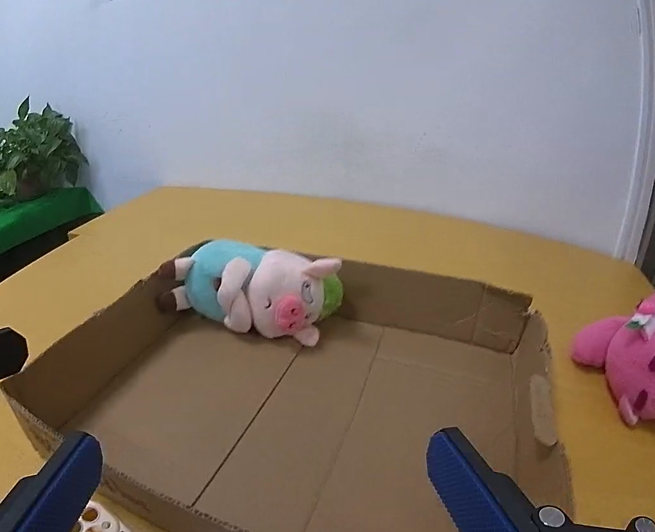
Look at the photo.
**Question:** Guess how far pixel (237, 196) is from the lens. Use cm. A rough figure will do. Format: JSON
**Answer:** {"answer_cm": 97}

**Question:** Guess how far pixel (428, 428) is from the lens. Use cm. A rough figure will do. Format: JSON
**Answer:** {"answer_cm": 34}

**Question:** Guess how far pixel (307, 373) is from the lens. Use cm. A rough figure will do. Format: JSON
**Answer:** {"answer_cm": 40}

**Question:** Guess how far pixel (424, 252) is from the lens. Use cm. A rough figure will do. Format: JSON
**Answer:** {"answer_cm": 70}

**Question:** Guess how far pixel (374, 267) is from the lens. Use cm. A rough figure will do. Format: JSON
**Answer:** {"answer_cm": 46}

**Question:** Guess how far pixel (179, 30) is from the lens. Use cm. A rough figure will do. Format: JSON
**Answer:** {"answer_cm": 84}

